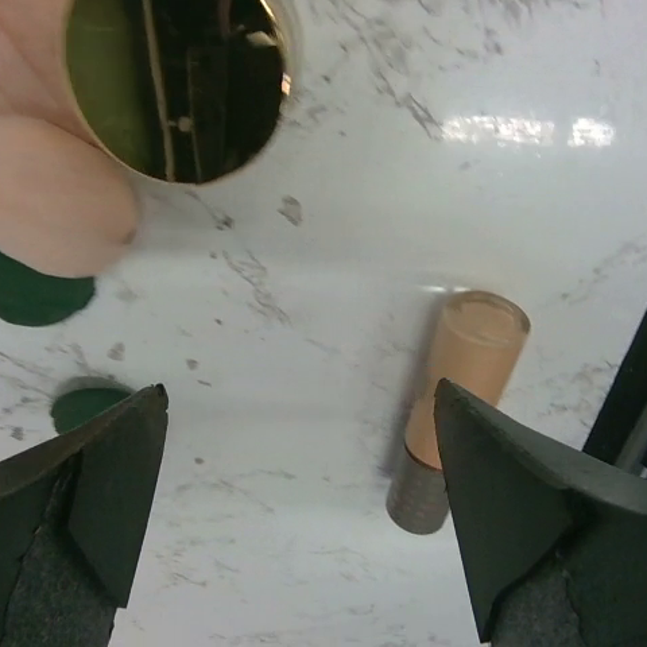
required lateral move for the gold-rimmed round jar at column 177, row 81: Left.
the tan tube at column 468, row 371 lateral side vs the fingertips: Right.
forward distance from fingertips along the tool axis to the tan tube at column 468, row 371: 2.9 cm.
